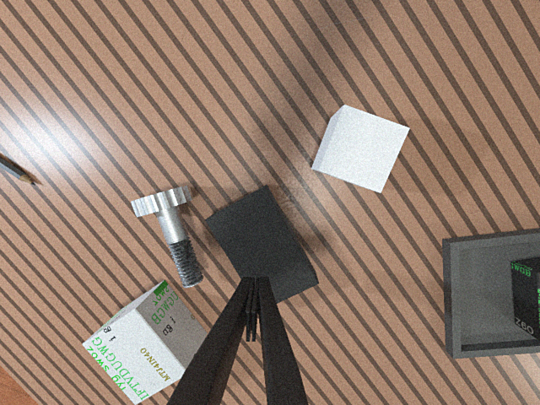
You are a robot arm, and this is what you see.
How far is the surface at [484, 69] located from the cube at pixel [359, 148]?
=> Estimated: 13.8 centimeters.
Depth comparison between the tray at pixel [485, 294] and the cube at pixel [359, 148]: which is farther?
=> The tray is further away.
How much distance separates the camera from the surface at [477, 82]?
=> 19.4 centimeters or so.
